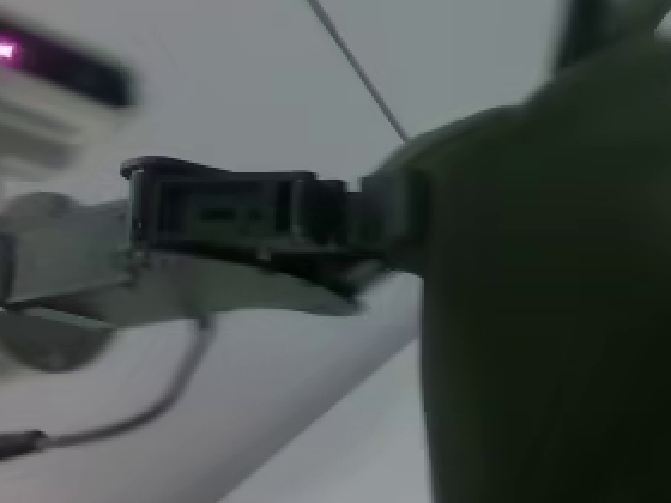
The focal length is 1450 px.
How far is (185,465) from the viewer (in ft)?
2.896

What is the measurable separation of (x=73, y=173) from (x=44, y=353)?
13.10 inches

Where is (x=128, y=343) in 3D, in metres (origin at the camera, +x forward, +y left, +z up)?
(0.859, 0.117, -0.052)

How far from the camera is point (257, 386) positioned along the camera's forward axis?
884 millimetres

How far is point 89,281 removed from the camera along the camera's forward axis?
1.539 ft

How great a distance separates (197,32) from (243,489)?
0.264m

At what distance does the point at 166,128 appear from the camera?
832mm

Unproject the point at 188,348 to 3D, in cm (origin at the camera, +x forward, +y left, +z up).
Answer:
(86.9, 8.4, -5.6)

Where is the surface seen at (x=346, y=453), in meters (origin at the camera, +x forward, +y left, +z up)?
(0.814, -0.007, -0.111)

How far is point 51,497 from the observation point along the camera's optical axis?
2.833 ft

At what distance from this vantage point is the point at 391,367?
874mm

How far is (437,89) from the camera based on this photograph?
2.874 ft

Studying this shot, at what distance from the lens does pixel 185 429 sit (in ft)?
2.881

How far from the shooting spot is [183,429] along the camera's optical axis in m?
0.878
